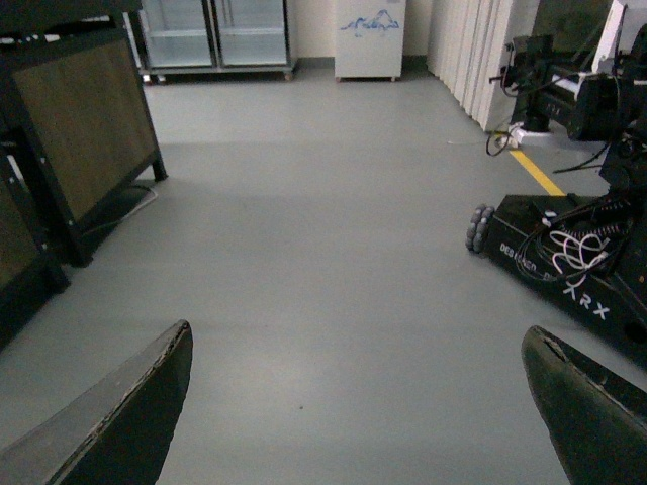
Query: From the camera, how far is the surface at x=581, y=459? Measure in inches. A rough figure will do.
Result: The surface at x=581, y=459 sits about 3 in away.
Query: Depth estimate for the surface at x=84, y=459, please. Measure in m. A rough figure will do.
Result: 0.06 m or so.
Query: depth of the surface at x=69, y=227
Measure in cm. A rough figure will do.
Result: 115 cm.
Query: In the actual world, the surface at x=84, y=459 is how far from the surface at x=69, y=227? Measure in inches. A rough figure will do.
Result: Close to 51 in.
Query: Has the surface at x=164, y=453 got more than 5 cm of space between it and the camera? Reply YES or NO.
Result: YES
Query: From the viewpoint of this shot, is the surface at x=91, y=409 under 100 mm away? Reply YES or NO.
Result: YES
